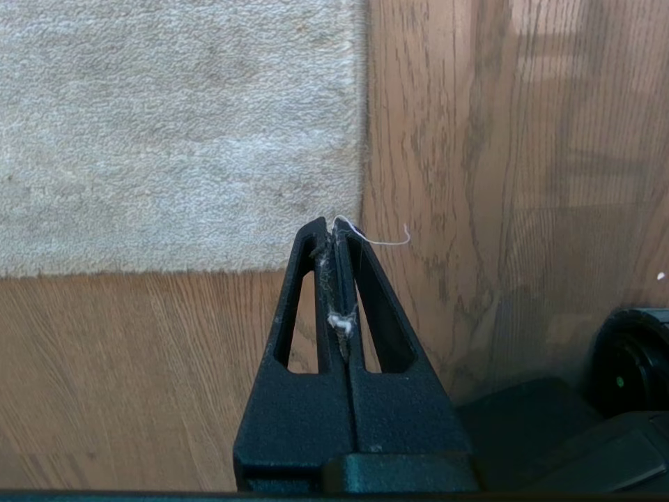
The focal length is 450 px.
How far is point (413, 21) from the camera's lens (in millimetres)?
388

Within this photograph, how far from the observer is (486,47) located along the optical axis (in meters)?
0.399

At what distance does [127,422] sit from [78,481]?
15.3 centimetres

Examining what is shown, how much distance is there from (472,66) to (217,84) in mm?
222

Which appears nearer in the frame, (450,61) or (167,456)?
(450,61)

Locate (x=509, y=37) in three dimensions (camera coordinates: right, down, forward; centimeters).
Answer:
(14.5, -17.9, 39.6)

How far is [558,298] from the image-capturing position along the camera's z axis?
0.509 metres

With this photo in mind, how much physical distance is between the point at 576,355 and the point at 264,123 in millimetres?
433

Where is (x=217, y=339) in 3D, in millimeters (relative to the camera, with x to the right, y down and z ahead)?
(-136, 103, 515)

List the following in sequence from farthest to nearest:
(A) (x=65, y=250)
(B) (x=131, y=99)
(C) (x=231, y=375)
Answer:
(C) (x=231, y=375), (A) (x=65, y=250), (B) (x=131, y=99)

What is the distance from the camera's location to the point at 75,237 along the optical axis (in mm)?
442

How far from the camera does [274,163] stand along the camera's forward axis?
16.28 inches

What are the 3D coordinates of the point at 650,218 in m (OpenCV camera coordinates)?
(0.307, -0.031, 0.472)

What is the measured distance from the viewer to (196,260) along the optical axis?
443mm

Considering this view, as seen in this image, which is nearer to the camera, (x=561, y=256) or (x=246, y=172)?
(x=246, y=172)

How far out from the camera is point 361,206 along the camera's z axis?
452 millimetres

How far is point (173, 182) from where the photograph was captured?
42.3 centimetres

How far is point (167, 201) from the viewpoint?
42.9cm

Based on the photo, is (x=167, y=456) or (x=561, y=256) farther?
(x=167, y=456)

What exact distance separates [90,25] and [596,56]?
1.400 feet

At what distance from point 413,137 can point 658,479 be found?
30.9 cm

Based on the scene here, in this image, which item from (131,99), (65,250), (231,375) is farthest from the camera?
(231,375)

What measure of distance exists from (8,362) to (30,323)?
77 mm
